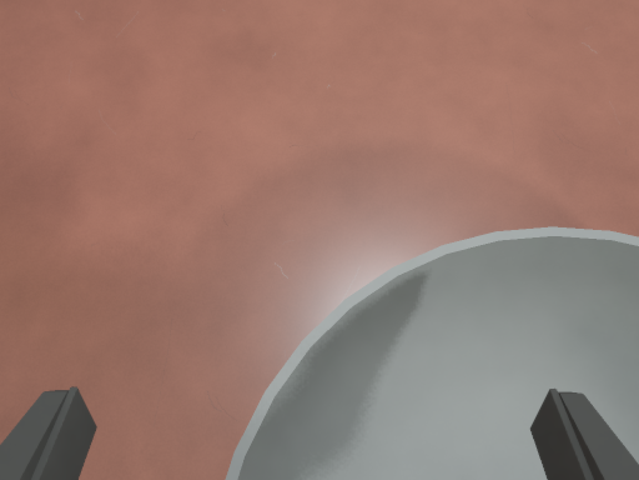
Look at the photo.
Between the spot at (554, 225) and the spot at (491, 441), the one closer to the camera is the spot at (491, 441).
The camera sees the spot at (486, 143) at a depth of 0.253 m.
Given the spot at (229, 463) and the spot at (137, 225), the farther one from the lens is the spot at (137, 225).
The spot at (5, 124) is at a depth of 0.271 m.
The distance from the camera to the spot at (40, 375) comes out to 0.216 m.
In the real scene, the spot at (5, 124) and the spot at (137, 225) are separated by 0.100 m, point to point.
